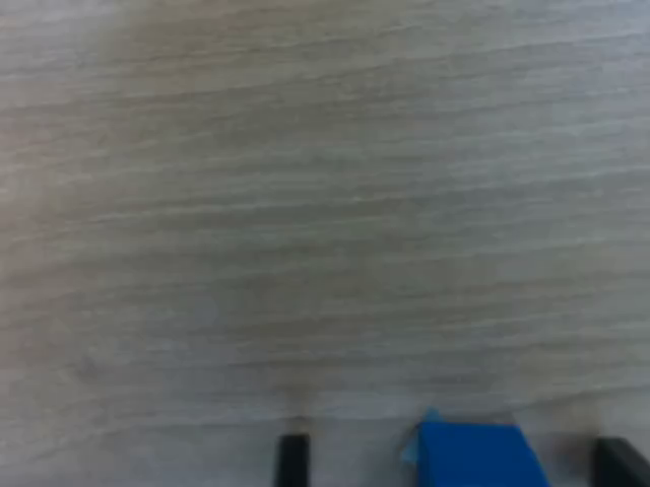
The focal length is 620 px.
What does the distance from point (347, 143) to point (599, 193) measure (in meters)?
0.059

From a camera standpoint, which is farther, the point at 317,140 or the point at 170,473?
the point at 170,473

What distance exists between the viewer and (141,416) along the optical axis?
16.0 cm

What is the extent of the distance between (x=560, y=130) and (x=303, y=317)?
0.073m

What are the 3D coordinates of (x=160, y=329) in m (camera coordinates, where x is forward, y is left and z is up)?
(0.154, 0.040, -0.021)

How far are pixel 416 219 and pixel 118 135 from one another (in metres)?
0.072

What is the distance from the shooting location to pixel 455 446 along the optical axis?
0.147 meters

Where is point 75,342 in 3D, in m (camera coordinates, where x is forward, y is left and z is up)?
(0.156, 0.062, -0.024)

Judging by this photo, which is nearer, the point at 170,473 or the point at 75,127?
the point at 75,127

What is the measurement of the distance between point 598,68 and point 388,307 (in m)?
0.071

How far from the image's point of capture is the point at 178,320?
0.153 metres

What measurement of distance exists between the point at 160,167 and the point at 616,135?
0.104m

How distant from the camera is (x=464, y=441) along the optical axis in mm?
149

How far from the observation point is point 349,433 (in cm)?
15.9

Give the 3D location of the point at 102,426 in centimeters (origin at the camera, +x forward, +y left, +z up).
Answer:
(16.1, 5.7, -4.7)

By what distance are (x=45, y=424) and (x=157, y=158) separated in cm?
7.6

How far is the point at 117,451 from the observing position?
0.162m

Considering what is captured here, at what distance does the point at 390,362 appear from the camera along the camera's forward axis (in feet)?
0.507

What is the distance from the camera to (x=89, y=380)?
6.22 inches

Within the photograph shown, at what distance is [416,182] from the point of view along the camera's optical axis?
144 millimetres
